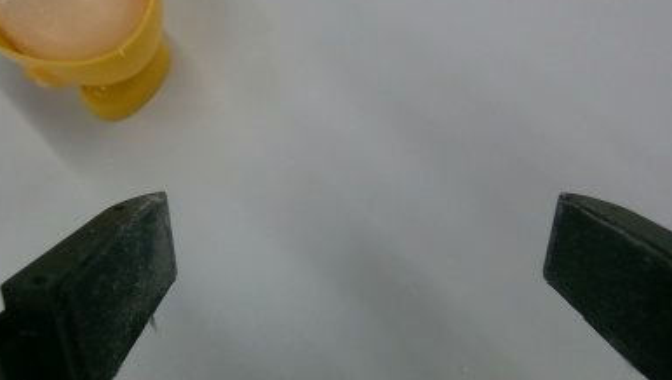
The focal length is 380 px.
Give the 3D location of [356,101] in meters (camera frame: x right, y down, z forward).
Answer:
(0.010, -0.043, 0.185)

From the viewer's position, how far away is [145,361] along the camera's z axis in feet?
0.473

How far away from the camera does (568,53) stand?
0.642 feet

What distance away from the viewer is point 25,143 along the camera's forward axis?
17.4 cm

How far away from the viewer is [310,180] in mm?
170

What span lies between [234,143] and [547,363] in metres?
0.158

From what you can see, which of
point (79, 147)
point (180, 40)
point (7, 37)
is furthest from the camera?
point (180, 40)

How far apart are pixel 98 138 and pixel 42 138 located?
27 mm

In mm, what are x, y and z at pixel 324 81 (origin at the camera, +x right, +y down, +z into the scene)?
(-6, -54, 188)

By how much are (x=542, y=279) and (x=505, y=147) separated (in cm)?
6.1

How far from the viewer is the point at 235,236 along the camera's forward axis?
16.1 centimetres

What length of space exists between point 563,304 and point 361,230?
8.6cm

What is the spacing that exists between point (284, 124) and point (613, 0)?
0.194m

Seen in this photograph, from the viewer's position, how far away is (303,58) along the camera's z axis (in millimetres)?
193

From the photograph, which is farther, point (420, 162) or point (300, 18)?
point (300, 18)

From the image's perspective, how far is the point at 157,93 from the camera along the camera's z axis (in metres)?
0.185

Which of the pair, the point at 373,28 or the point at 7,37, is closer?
the point at 7,37

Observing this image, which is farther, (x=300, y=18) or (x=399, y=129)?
(x=300, y=18)

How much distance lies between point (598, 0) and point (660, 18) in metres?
0.032

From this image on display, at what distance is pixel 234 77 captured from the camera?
0.618 feet

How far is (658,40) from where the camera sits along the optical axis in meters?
0.199

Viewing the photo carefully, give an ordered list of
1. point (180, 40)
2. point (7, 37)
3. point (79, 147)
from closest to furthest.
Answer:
point (7, 37) < point (79, 147) < point (180, 40)

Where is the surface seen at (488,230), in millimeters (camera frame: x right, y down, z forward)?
(65, 17, 163)
